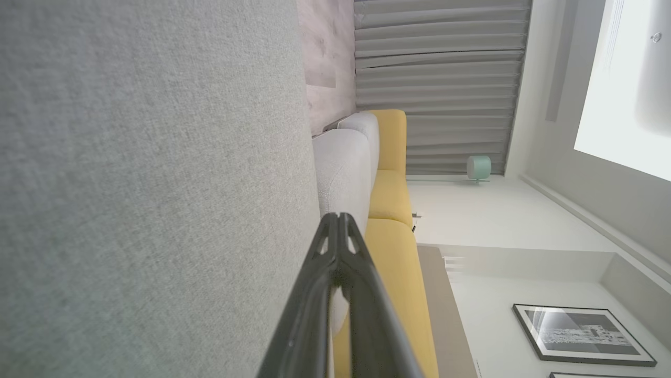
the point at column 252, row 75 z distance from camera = 0.2 metres
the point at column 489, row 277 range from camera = 2.0 metres
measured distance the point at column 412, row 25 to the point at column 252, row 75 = 3.6 metres
